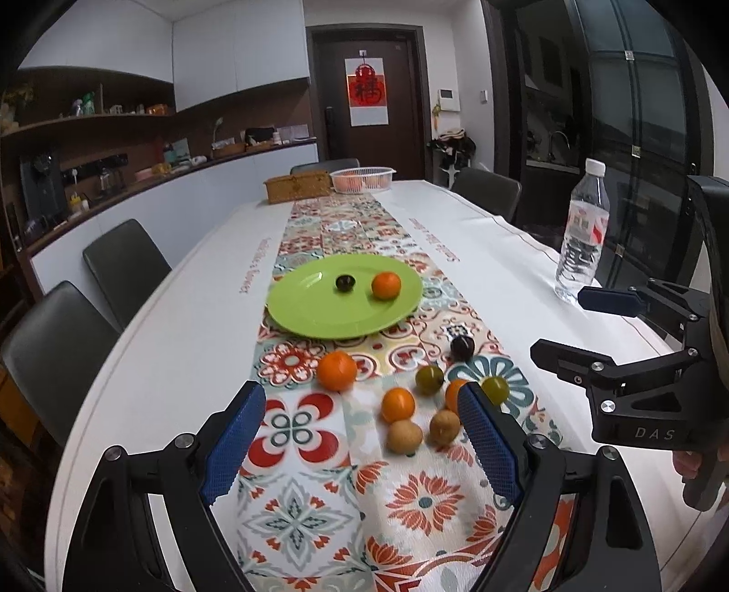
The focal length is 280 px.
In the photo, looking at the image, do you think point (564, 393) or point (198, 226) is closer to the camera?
point (564, 393)

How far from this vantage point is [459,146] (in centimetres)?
183.7

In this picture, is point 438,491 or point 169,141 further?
point 169,141

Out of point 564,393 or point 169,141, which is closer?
point 564,393

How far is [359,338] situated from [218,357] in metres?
0.18

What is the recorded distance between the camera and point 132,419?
236 millimetres

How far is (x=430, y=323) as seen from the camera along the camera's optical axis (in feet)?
1.14

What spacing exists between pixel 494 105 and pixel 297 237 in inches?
71.95

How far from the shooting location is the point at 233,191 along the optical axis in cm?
178.5

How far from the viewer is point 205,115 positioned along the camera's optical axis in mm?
1591

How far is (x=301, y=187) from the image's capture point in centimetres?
100.8

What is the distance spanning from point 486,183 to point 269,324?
0.80 meters

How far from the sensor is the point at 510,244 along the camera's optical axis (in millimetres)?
542

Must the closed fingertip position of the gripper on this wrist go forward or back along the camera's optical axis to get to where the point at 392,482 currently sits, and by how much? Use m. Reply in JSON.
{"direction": "forward", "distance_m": 0.058}

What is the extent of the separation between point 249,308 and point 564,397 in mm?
438

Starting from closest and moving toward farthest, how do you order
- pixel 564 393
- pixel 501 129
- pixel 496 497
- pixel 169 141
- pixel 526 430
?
pixel 496 497
pixel 526 430
pixel 564 393
pixel 501 129
pixel 169 141

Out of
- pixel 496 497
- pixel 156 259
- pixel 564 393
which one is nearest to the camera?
pixel 496 497

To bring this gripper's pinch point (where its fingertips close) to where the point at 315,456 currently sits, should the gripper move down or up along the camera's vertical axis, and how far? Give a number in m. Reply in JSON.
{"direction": "down", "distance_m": 0.090}

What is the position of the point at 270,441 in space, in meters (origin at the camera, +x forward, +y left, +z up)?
(0.225, 0.083, -0.121)

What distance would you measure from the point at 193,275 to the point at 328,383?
474mm

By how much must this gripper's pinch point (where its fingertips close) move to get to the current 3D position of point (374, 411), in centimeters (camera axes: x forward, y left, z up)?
(11.7, -1.3, -6.0)

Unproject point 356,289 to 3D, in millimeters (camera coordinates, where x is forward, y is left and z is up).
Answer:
(417, 7, 30)

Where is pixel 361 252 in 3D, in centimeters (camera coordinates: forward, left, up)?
(54.2, -0.1, 11.2)

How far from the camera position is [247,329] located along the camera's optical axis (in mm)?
367

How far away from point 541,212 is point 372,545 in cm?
249.5

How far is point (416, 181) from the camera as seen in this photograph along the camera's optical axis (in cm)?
119.3

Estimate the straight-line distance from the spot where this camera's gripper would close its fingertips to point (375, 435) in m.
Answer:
0.12
